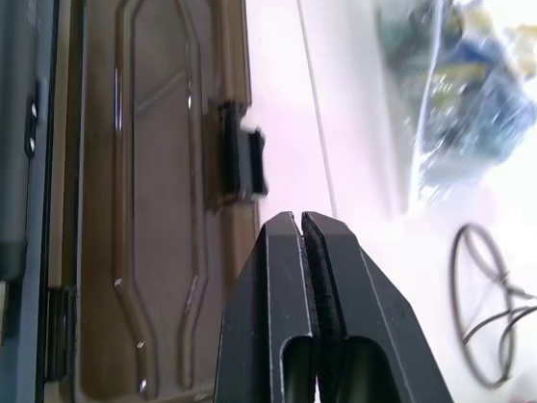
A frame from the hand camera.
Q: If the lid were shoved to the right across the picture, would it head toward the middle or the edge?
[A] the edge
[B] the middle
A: B
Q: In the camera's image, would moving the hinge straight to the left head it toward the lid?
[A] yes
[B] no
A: B
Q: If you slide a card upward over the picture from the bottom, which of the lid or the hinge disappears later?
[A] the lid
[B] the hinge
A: A
